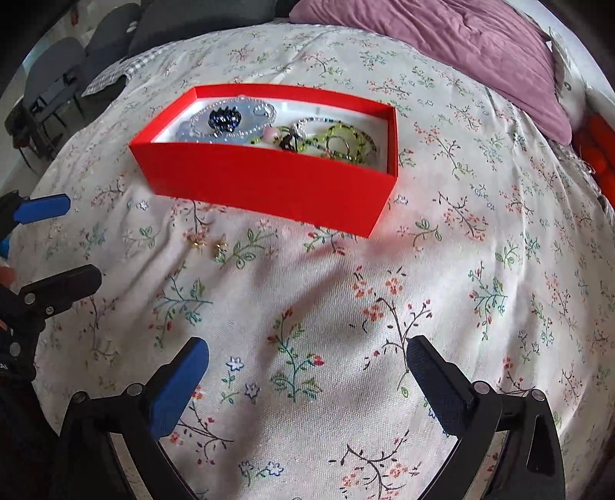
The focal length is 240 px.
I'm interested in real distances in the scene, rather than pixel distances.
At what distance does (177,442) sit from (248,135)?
19.6 cm

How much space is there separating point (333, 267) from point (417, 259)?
0.057 meters

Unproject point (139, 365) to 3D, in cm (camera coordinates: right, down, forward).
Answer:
(-10.4, 5.8, 11.0)

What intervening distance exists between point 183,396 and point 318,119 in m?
0.191

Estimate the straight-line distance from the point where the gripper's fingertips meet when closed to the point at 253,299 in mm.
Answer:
39

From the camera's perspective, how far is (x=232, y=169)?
124mm

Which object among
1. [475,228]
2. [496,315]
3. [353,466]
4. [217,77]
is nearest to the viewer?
[353,466]

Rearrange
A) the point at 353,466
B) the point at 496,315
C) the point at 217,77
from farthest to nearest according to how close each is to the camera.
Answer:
the point at 217,77 > the point at 496,315 > the point at 353,466

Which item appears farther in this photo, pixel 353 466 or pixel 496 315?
pixel 496 315

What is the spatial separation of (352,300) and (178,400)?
0.337ft

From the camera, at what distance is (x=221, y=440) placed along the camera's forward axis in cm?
10.1

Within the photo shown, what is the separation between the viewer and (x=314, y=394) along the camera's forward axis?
11.3 cm

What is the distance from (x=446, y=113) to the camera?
0.220m

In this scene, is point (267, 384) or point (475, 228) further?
point (475, 228)

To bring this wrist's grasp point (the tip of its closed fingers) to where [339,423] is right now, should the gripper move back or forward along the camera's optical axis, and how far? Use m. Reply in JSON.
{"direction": "back", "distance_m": 0.023}

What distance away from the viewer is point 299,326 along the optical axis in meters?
0.129

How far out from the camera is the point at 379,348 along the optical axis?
12.4 centimetres

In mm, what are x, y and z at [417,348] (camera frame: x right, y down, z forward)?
(48, 34, 93)

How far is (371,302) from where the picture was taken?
0.133m

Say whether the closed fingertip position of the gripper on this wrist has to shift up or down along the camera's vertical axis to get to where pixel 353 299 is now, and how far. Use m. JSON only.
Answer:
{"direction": "up", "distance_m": 0.020}

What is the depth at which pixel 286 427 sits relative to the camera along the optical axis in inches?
4.09

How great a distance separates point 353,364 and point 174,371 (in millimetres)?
89

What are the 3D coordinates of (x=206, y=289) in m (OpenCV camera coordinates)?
(-0.063, 0.011, 0.137)

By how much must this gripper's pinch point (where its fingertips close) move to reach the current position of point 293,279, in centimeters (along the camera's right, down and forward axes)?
(-1.0, -3.2, 1.1)

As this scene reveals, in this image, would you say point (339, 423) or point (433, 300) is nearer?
point (339, 423)

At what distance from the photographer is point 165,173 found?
13.6 centimetres

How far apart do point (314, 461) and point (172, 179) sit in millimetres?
201
